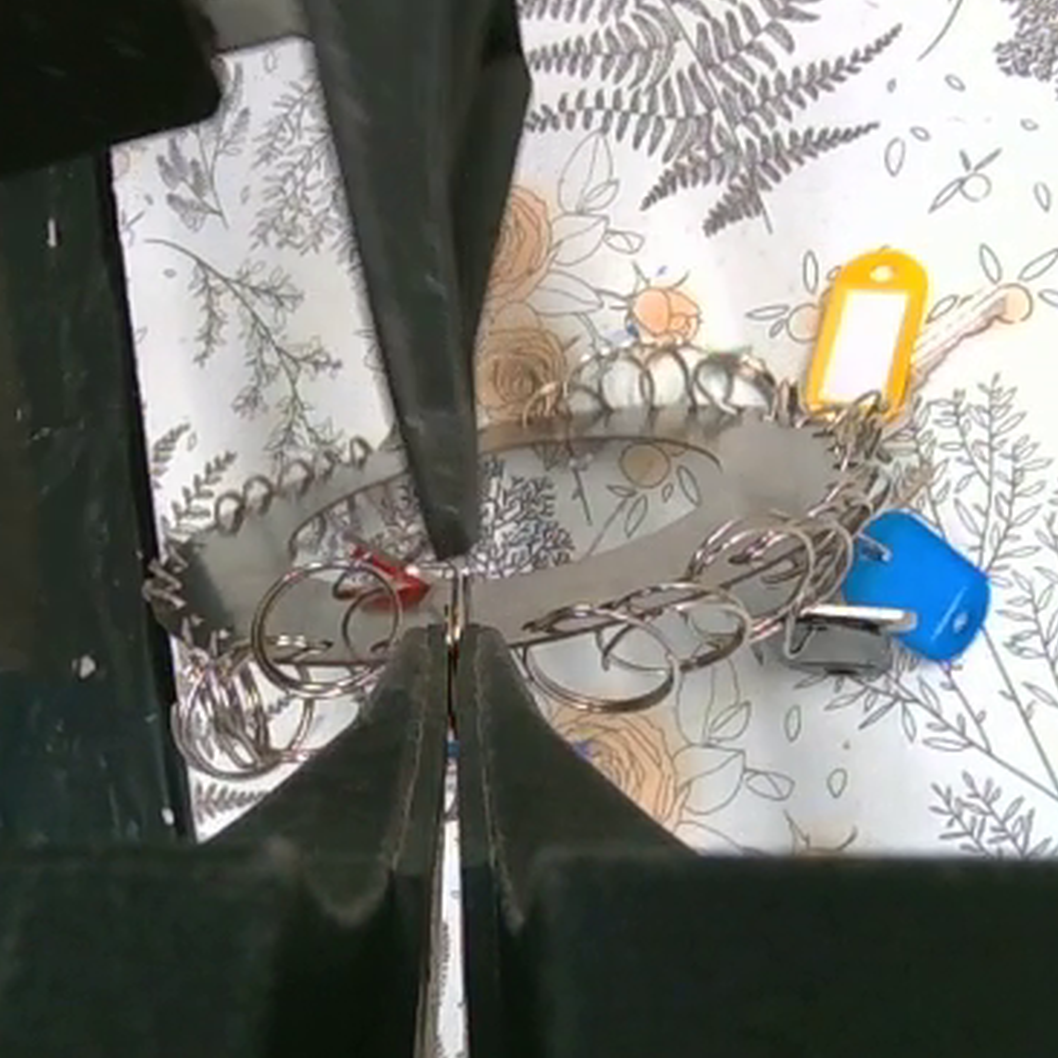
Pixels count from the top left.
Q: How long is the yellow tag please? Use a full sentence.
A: The estimate for the length of the yellow tag is 3.8 centimetres.
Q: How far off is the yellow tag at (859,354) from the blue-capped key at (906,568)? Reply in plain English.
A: Straight-line distance, the blue-capped key at (906,568) to the yellow tag at (859,354): 6.0 centimetres.
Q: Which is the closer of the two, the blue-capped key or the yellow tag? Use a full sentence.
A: The nearer to the camera, of the blue-capped key and the yellow tag, is the blue-capped key.
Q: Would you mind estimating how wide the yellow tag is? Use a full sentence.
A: The yellow tag is approximately 2.2 centimetres in width.
